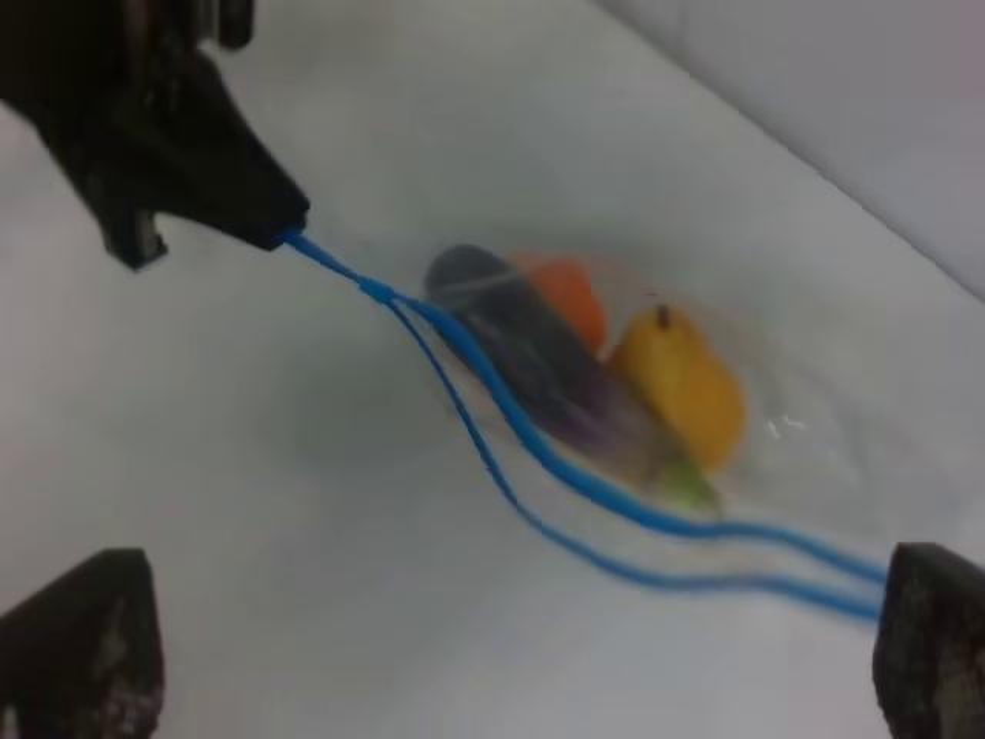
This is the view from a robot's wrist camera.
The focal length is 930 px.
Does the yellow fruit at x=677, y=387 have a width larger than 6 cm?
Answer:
no
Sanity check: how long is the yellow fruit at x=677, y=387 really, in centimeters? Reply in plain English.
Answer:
The estimate for the length of the yellow fruit at x=677, y=387 is 8.4 cm.
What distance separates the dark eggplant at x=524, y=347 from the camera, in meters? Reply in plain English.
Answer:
In this image, the depth of the dark eggplant at x=524, y=347 is roughly 0.449 m.
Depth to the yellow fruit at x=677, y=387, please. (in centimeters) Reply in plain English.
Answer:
The z-distance from the camera to the yellow fruit at x=677, y=387 is 44.0 cm.
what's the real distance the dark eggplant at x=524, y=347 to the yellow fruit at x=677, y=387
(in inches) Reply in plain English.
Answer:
Between the dark eggplant at x=524, y=347 and the yellow fruit at x=677, y=387, the distance is 2.9 in.
